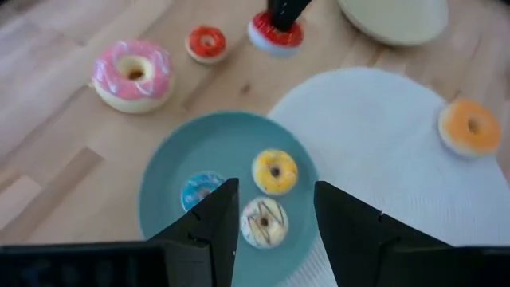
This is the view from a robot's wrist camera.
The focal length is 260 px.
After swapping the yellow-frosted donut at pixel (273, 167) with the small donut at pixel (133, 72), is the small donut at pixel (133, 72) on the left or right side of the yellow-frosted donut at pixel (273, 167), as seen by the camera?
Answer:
right
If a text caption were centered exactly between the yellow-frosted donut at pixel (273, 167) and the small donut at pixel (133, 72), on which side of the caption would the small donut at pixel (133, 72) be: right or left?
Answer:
left
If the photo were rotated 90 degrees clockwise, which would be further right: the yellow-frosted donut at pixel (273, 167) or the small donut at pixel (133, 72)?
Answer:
the small donut
